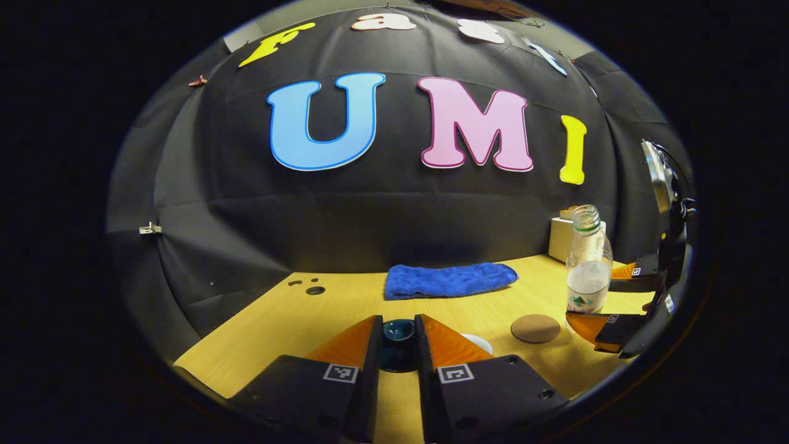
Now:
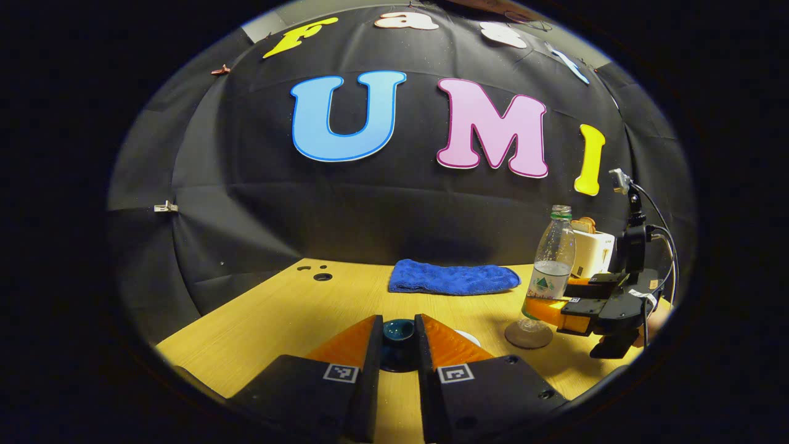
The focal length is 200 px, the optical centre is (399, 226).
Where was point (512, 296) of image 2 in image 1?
[511, 292]
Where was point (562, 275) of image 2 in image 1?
moved
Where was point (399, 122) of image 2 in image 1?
[380, 125]
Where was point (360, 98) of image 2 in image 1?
[339, 103]
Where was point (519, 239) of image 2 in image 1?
[511, 234]
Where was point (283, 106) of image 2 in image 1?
[260, 116]
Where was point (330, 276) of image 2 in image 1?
[323, 289]
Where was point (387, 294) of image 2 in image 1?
[384, 302]
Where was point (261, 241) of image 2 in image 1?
[248, 257]
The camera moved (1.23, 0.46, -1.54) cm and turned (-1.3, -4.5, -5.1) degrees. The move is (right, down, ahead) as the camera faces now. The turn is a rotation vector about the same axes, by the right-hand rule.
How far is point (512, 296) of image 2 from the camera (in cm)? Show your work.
Match in image 1: (511, 292)
Lens distortion: too large to triangulate
Depth by eye ≈ 41.0 cm
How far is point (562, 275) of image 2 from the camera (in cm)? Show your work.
Match in image 1: it moved, so can't triangulate
Depth by eye ≈ 19.1 cm
